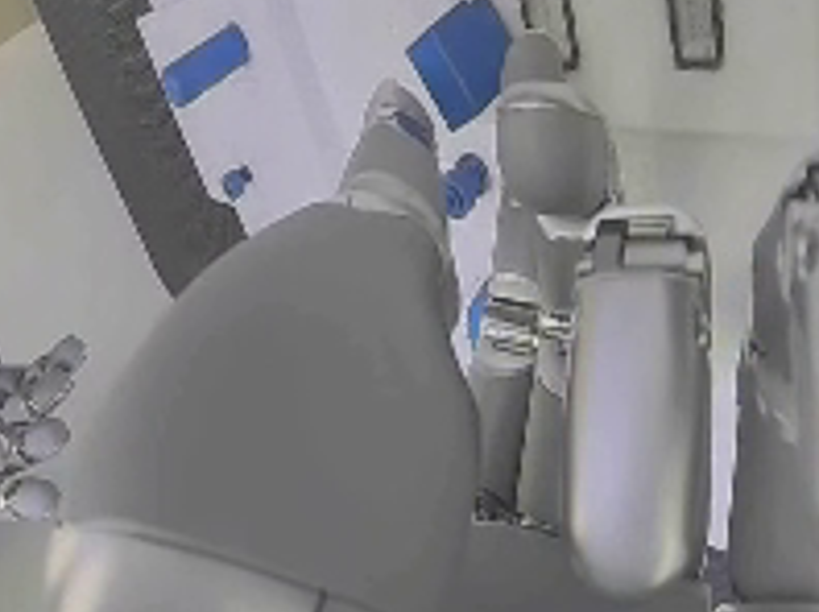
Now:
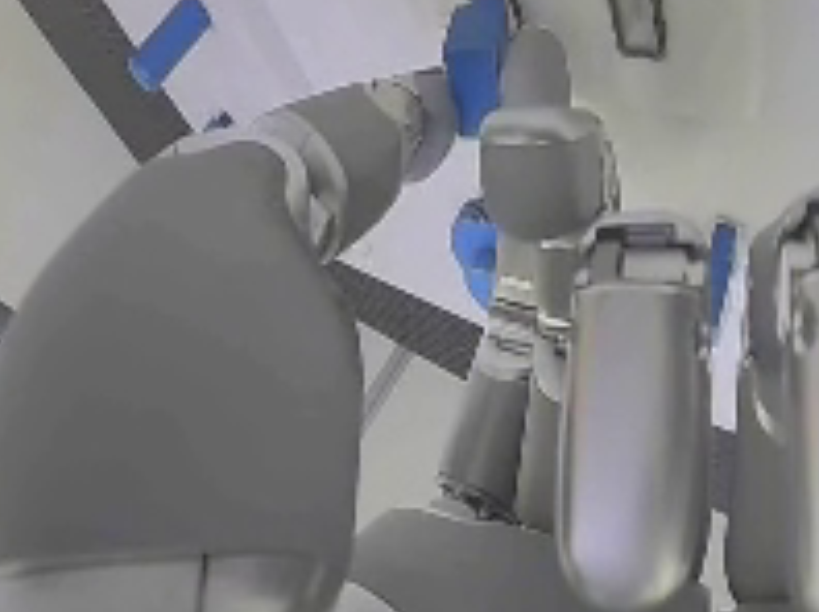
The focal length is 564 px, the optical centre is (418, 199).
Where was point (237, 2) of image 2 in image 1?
[279, 31]
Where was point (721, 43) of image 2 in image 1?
[776, 46]
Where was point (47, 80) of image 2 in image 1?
[65, 154]
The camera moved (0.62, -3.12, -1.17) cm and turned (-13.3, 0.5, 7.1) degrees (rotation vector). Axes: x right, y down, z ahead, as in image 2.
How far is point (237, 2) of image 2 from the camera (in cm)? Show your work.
Same point in image 1: (279, 31)
Lens distortion: too large to triangulate
Depth ≈ 21.0 cm
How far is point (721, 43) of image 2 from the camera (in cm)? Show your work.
Same point in image 1: (776, 46)
Lens distortion: too large to triangulate
Depth ≈ 10.4 cm
